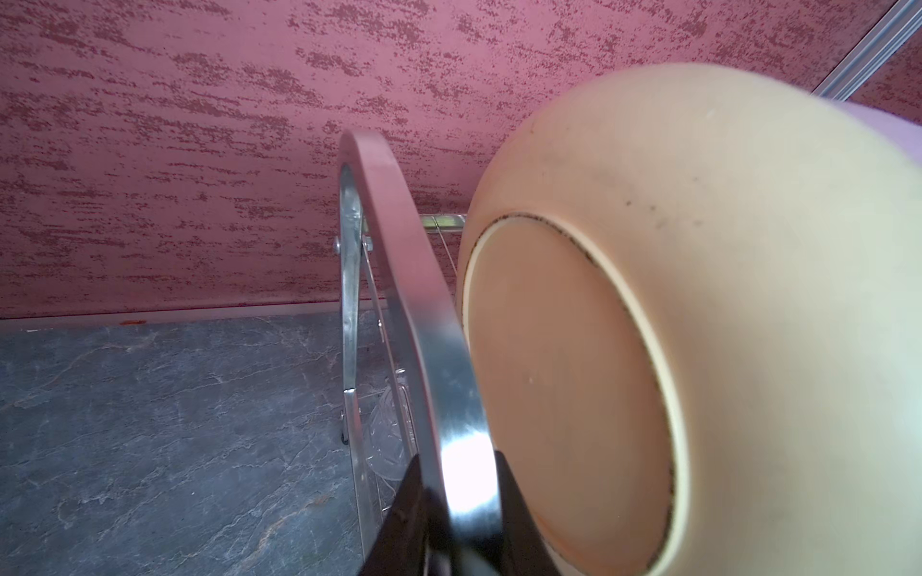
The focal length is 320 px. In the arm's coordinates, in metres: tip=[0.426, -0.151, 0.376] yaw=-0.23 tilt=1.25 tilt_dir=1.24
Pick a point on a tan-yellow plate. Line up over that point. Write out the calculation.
Tan-yellow plate: pixel (689, 272)
Going straight down, the gripper lands: below the image
Offset right in the image ≈ 0.031 m
Offset up in the image ≈ 0.017 m
Image right, in the arm's axes = (cos(yaw), sin(yaw)) = (cos(-0.23), sin(-0.23)) = (0.974, -0.228)
Image up, in the arm's axes = (-sin(yaw), cos(yaw)) = (0.228, 0.974)
Move = offset right · image right + offset up · image up = 0.031 · (0.974, -0.228) + 0.017 · (0.228, 0.974) = (0.034, 0.009) m
Goal = tip + move = (0.426, -0.151) + (0.034, 0.009) = (0.460, -0.142) m
Length of the move = √(0.034² + 0.009²) = 0.035 m
Lined up before the move (within 0.02 m)? 0.035 ≥ 0.02, so no
